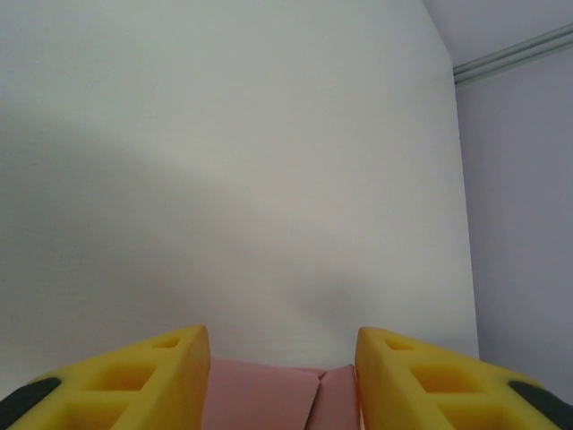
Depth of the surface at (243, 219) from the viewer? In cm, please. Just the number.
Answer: 20.4
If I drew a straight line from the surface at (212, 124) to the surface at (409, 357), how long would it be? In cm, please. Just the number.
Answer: 16.1
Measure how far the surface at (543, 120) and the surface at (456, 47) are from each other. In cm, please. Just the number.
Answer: 25.3
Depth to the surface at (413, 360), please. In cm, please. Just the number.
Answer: 7.2
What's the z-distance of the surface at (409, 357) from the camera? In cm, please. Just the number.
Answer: 7.3
